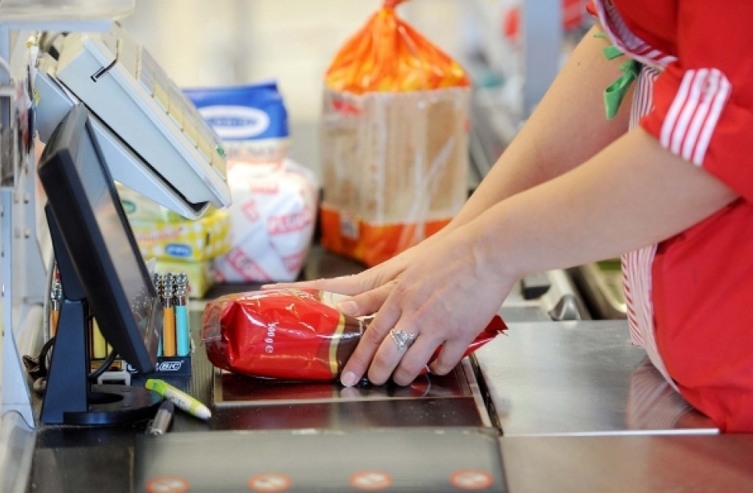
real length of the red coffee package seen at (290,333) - 0.3 m
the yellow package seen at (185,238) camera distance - 2.0 m
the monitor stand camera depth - 1.4 m
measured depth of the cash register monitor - 1.3 m
